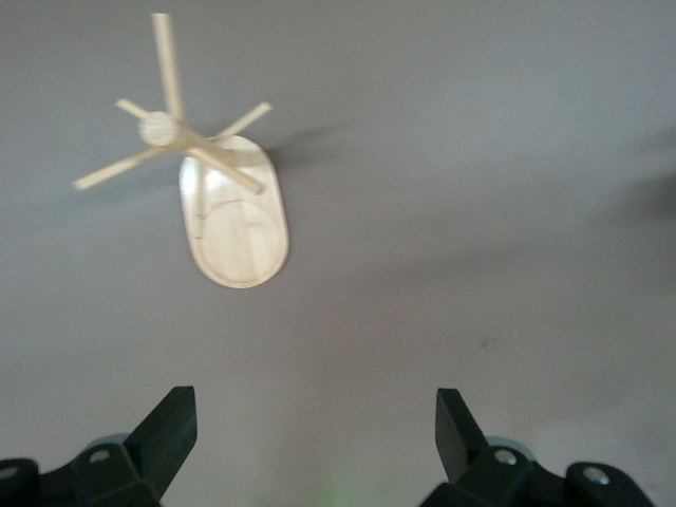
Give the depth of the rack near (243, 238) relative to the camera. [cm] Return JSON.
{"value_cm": 58.9}
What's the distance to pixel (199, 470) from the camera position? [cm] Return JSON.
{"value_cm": 64.6}
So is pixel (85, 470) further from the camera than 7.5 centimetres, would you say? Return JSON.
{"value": true}
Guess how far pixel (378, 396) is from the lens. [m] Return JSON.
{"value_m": 0.663}
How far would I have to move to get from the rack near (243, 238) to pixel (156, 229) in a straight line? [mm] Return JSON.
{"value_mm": 124}
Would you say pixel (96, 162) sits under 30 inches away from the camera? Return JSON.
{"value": true}
